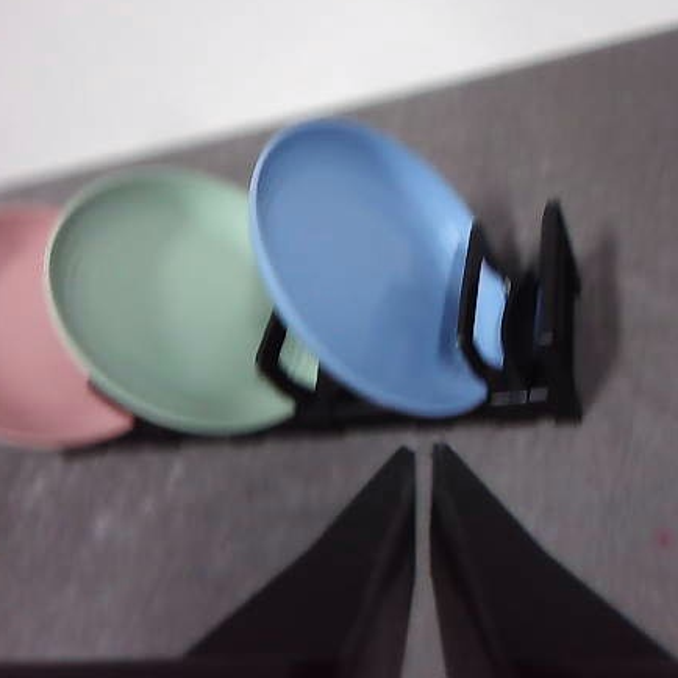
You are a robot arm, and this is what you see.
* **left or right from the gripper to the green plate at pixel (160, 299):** Left.
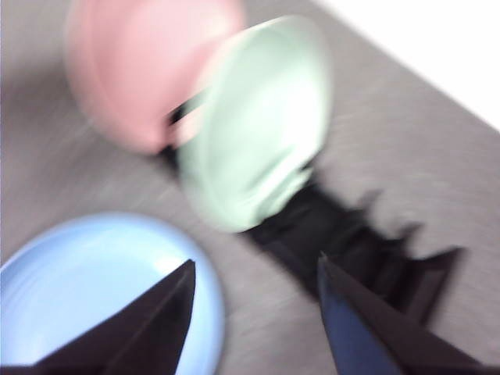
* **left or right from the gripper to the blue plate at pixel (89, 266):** Left.
